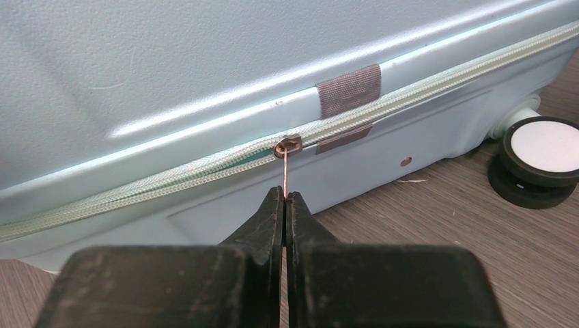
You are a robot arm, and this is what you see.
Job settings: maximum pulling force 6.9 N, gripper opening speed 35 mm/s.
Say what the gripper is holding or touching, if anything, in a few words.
A zipper's pull tab or slider
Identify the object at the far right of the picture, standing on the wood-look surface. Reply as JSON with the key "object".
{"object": "black wheel with a white disc face"}
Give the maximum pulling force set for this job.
The maximum pulling force is 6.9 N.
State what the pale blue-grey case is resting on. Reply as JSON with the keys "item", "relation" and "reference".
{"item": "pale blue-grey case", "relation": "on", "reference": "brown wood-look surface"}
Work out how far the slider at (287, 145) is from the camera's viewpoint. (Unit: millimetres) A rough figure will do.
141 mm.
